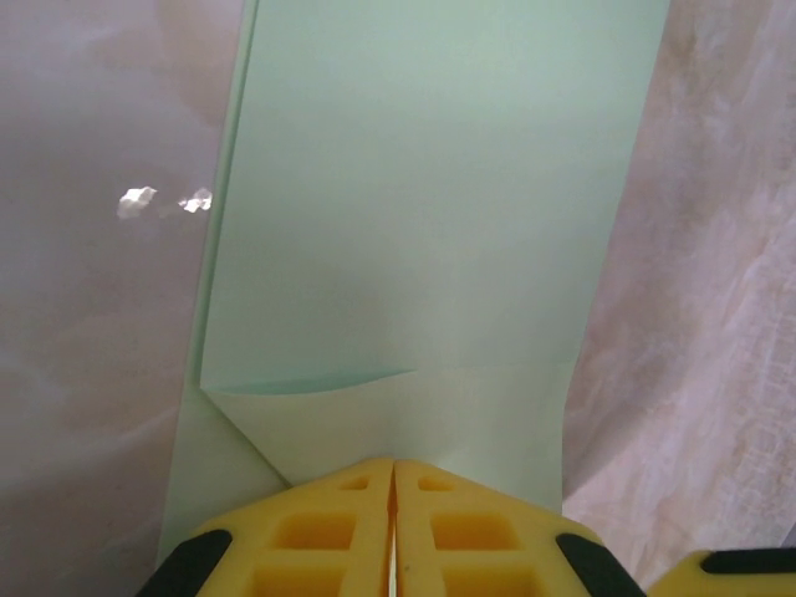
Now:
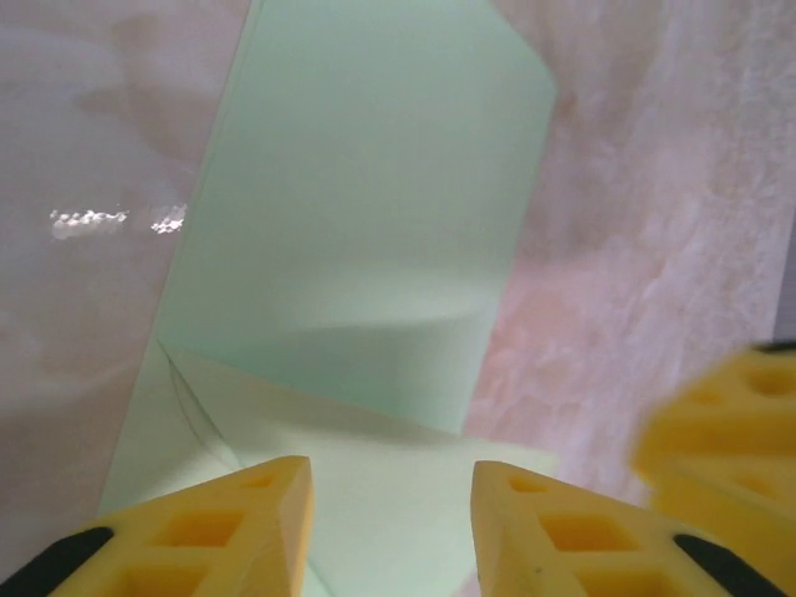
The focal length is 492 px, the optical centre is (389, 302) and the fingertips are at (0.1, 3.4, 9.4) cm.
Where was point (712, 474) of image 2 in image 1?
out of view
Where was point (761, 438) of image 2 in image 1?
out of view
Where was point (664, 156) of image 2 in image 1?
[779, 116]
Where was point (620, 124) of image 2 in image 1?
[737, 75]
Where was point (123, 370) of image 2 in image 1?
[163, 418]
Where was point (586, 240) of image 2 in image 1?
[693, 213]
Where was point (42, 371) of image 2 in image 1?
[70, 429]
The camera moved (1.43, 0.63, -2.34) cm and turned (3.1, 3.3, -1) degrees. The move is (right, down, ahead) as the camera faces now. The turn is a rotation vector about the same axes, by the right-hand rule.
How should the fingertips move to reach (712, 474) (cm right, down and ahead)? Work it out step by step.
Same point in image 1: out of view, so can't triangulate
Estimated depth ≈ 7.8 cm
Right of the camera = (x − centre x) × depth / focal length = (712 − 389) × 7.8 / 492 = 5.1 cm
Down from the camera = (y − centre y) × depth / focal length = (474 − 302) × 7.8 / 492 = 2.7 cm
Offset = (right, down, depth) − fingertips = (5.1, 2.7, 7.8) − (0.1, 3.4, 9.4) = (5.0, -0.7, -1.6) cm
Between the fingers? no
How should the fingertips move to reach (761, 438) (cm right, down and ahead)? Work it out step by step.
Same point in image 1: out of view, so can't triangulate
Estimated depth ≈ 8.2 cm
Right of the camera = (x − centre x) × depth / focal length = (761 − 389) × 8.2 / 492 = 6.2 cm
Down from the camera = (y − centre y) × depth / focal length = (438 − 302) × 8.2 / 492 = 2.3 cm
Offset = (right, down, depth) − fingertips = (6.2, 2.3, 8.2) − (0.1, 3.4, 9.4) = (6.1, -1.1, -1.2) cm
Between the fingers? no
